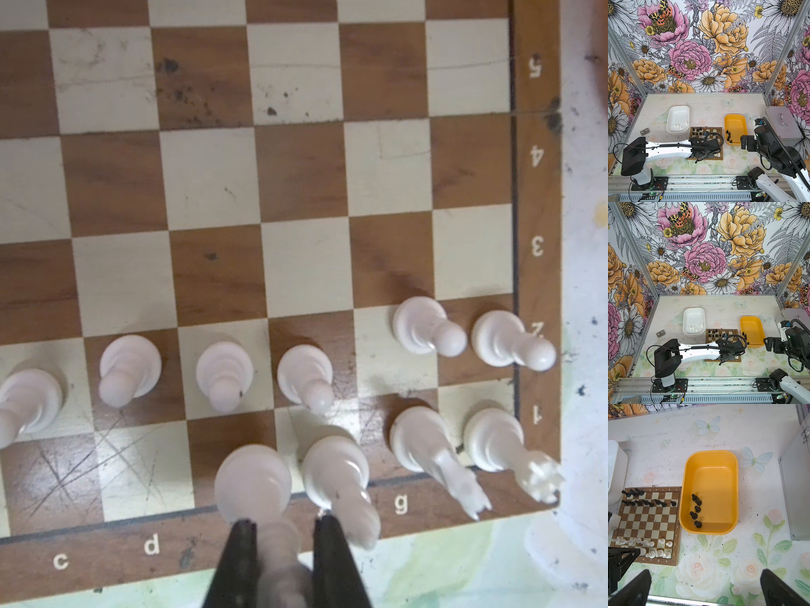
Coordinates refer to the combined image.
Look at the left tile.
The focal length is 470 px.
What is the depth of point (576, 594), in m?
0.178
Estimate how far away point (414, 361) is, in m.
0.143
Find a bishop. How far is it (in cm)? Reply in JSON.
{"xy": [336, 471], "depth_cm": 13.0}
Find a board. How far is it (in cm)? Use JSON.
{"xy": [112, 182], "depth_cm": 12.7}
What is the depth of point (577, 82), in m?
0.158
